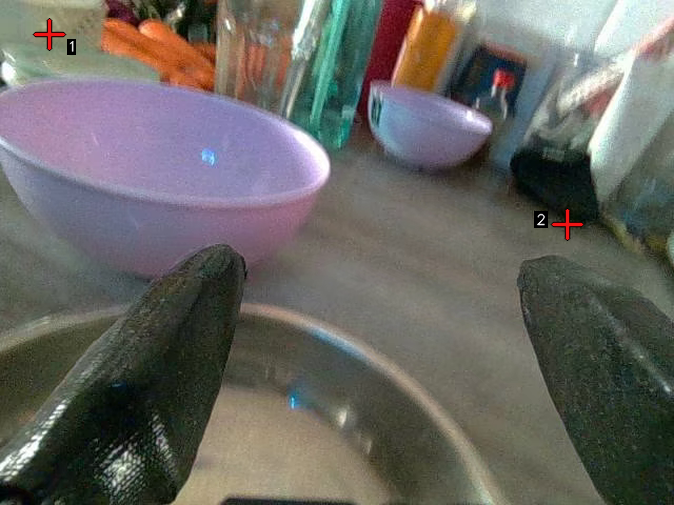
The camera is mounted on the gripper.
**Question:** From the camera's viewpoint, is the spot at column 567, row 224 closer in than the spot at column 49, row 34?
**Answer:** no

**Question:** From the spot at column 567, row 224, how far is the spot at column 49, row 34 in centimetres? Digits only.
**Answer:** 47.7

